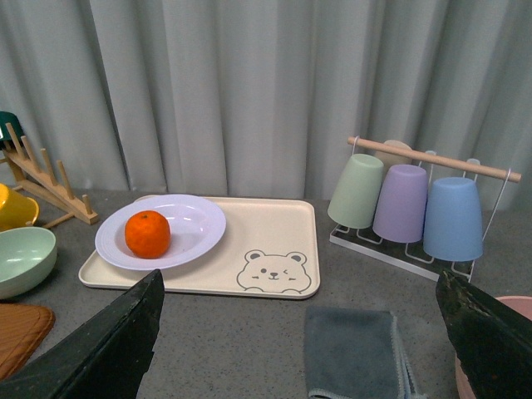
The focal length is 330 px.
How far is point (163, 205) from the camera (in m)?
0.664
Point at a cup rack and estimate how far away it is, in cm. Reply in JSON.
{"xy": [386, 255], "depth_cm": 55.7}
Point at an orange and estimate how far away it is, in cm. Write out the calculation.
Position in the image: (147, 233)
Endpoints: (125, 234), (169, 234)
Apparent span = 169 - 125 = 44 px
Real span ≈ 7.0 cm
Distance = focal length × real span / apparent span = 330 × 7.0 / 44 = 52.5 cm
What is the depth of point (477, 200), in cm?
45.2
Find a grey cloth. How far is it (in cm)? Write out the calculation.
Position in the image: (354, 354)
Endpoints: (303, 352), (406, 352)
Apparent span = 406 - 303 = 103 px
Real span ≈ 12.4 cm
Distance = focal length × real span / apparent span = 330 × 12.4 / 103 = 39.7 cm
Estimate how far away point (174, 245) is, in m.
0.597
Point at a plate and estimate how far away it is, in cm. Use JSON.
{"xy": [195, 226], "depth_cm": 64.8}
